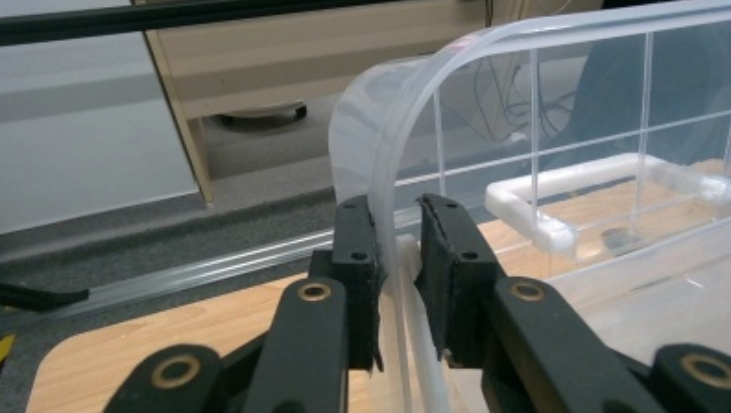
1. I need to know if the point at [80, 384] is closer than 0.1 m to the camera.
No.
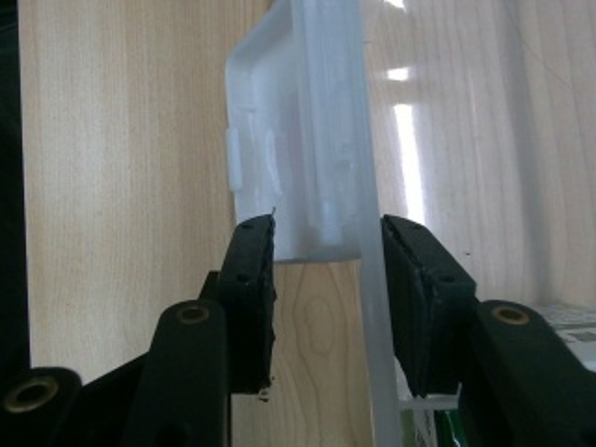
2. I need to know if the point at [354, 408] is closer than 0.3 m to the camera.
Yes.
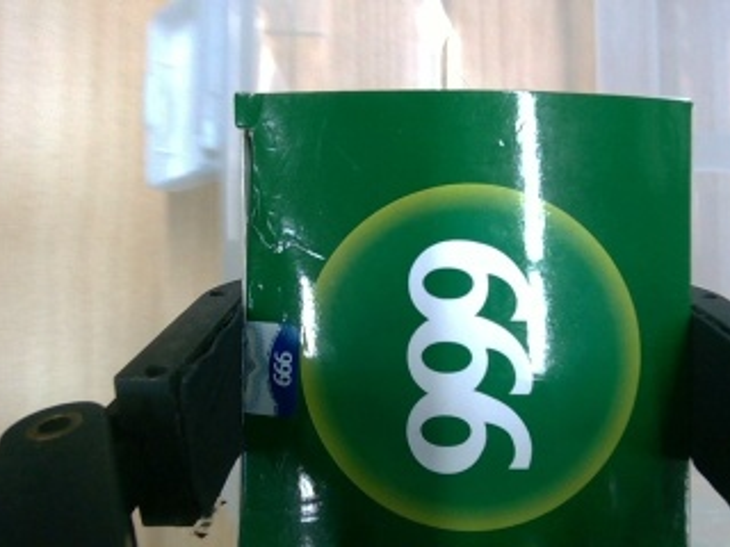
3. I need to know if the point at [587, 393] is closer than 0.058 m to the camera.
No.
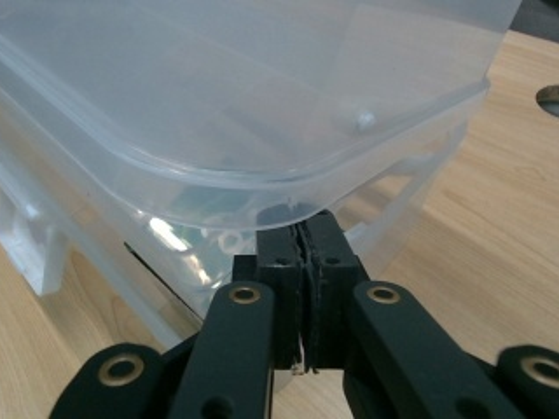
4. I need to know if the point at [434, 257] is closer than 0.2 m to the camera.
No.
